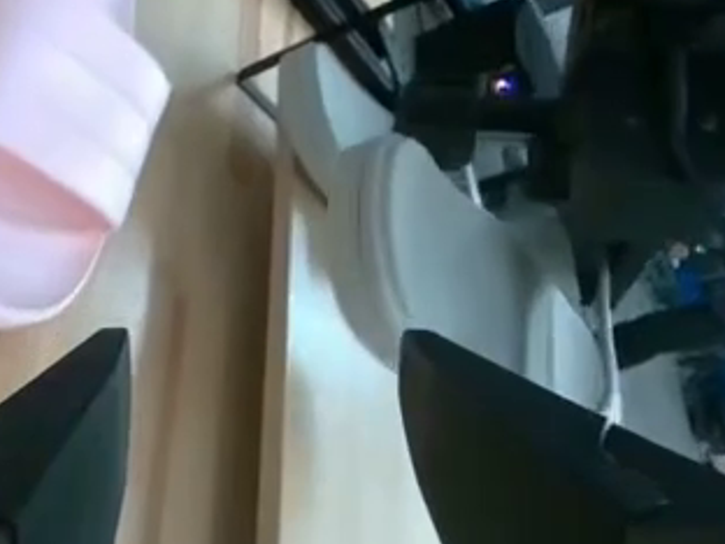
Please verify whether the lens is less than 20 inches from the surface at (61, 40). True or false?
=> true
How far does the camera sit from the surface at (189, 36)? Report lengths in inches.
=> 17.5 inches or so.
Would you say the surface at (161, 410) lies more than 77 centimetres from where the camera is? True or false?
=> false
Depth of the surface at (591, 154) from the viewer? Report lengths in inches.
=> That's 11.5 inches.
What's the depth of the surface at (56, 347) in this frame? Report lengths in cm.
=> Roughly 29.7 centimetres.
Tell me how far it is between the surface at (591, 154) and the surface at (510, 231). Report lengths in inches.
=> Roughly 2.1 inches in a straight line.
